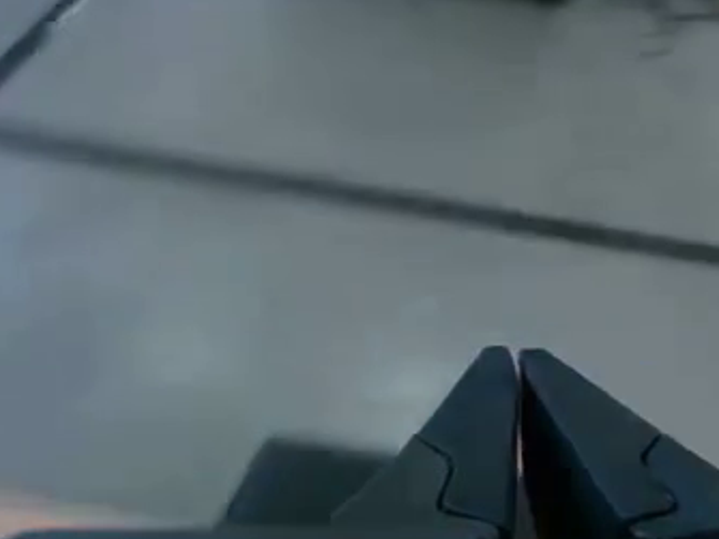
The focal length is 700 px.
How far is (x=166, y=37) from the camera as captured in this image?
2.14 meters

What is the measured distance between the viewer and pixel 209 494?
1.27 metres

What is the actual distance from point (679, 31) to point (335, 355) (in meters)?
1.68

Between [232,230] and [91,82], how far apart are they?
0.69m

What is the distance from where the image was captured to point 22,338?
4.873 ft

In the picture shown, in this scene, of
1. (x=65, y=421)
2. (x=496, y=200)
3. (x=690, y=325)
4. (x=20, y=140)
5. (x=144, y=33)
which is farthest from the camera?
(x=144, y=33)

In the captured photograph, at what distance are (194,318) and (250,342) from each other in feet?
0.43

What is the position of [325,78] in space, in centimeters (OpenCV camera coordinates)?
(-9.0, -54.6, 202.6)

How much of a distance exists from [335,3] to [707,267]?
4.686 ft

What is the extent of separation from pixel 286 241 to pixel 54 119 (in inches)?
28.93

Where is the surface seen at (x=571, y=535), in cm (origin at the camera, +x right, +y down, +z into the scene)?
(2.4, 3.0, 7.5)

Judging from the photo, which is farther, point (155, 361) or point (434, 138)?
point (434, 138)

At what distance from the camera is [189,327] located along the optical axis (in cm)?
149.4

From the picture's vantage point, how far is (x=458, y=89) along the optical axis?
2.00 metres

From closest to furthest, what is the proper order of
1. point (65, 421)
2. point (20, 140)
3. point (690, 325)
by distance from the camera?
point (65, 421) < point (690, 325) < point (20, 140)

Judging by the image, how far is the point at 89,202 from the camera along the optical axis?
1.72 meters

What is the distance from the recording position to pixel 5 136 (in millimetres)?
1863

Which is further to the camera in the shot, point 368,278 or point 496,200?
point 496,200

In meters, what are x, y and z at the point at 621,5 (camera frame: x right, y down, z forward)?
(0.909, -0.919, 2.305)

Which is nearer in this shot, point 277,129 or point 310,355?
point 310,355

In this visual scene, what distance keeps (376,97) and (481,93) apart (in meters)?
0.30

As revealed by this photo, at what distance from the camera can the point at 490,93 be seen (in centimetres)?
199.1

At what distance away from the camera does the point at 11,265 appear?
160.4cm
